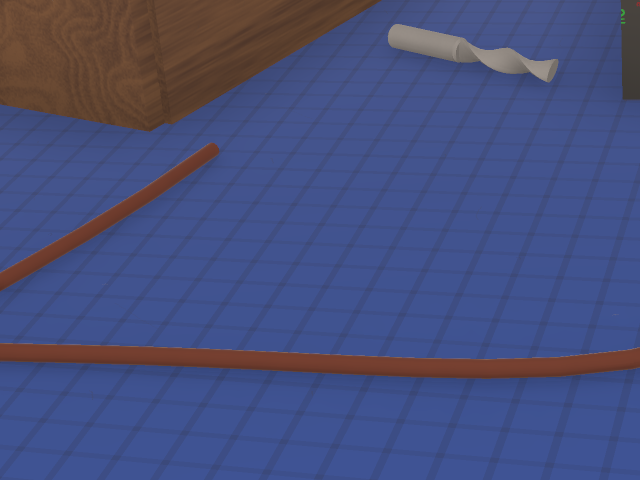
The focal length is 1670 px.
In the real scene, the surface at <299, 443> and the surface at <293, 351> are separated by 4.5cm, point to point.
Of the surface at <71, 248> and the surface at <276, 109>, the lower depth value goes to the surface at <71, 248>.
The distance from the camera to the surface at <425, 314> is 46.2cm.
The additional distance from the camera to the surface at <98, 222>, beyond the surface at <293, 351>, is 7.5cm.
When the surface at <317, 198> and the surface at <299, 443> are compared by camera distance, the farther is the surface at <317, 198>.
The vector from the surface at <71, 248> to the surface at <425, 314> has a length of 12.1cm.
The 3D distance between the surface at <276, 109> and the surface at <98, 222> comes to 10.8cm.
